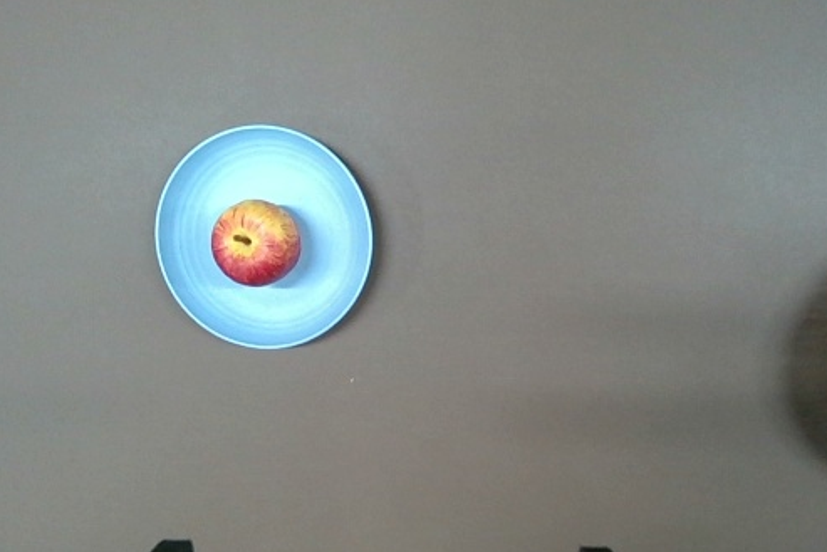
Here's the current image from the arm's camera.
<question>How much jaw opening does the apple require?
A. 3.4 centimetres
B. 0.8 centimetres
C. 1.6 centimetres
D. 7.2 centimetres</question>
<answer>D</answer>
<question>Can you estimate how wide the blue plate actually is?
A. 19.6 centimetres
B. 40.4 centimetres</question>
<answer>A</answer>
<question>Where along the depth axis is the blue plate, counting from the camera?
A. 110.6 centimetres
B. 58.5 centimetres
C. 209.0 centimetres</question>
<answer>B</answer>
